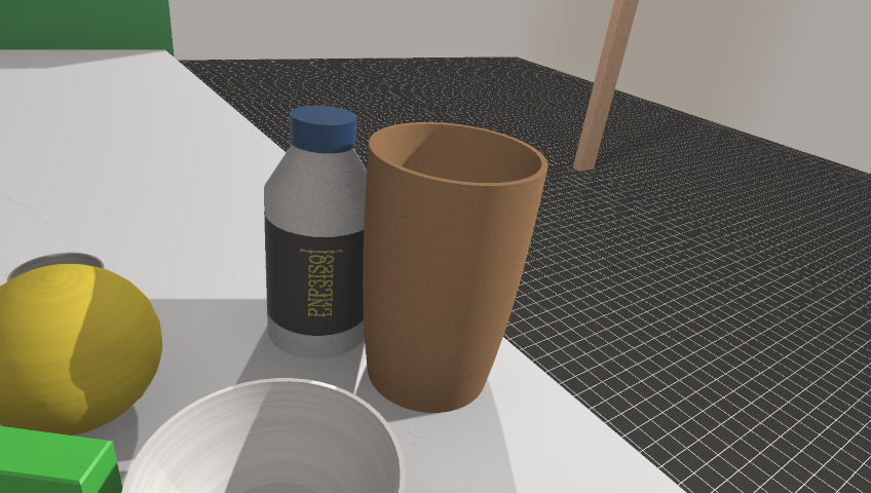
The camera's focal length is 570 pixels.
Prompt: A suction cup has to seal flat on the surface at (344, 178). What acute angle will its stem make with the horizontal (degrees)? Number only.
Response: 31

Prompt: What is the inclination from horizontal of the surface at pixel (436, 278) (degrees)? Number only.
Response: 88

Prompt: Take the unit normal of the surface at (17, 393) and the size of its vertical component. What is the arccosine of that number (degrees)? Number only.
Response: 77

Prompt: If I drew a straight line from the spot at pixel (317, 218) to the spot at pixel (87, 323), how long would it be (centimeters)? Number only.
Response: 9.7

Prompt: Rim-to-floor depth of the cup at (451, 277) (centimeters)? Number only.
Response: 11.8

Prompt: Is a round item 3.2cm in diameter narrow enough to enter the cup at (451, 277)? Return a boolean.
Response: true

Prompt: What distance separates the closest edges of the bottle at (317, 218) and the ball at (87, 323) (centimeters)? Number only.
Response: 5.4

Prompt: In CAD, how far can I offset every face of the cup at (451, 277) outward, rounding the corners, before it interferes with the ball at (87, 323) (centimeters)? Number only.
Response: 8.7

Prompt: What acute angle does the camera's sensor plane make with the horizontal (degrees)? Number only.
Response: 62

